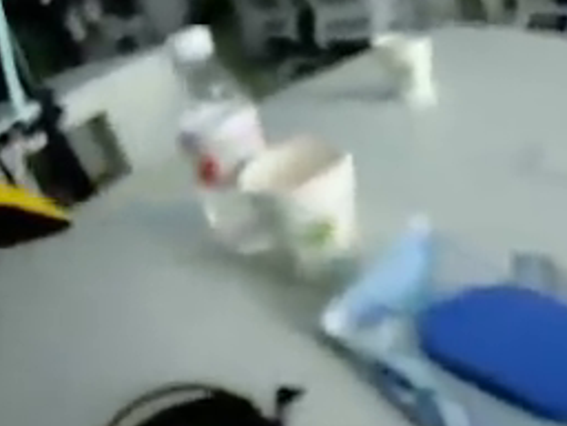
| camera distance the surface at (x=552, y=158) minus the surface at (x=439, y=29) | -0.567 metres |
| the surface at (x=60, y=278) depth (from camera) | 0.436 metres |
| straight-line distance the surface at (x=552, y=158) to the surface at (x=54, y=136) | 0.705 metres |
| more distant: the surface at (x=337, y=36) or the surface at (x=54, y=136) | the surface at (x=337, y=36) |
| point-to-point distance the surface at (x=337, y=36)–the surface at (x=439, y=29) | 2.137 metres |
